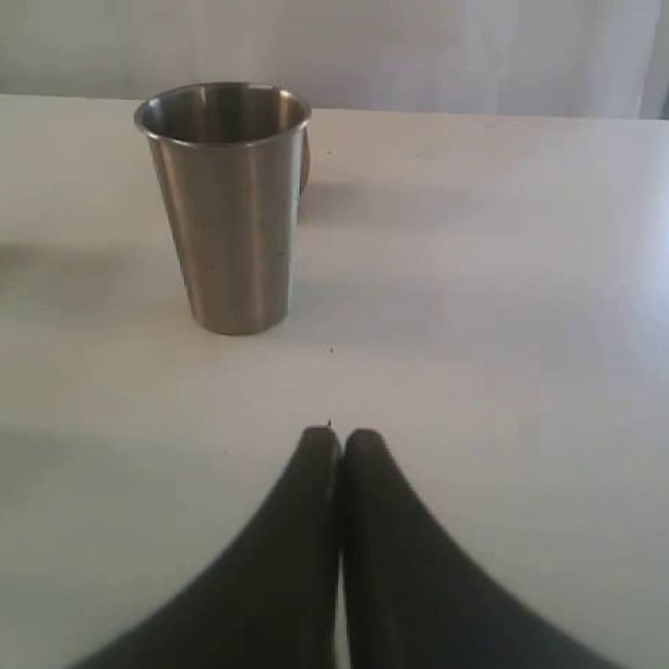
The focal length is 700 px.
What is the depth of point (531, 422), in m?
0.348
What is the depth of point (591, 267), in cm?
46.9
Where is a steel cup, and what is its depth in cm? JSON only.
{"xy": [224, 200], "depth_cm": 34.1}
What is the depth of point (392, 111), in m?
0.724
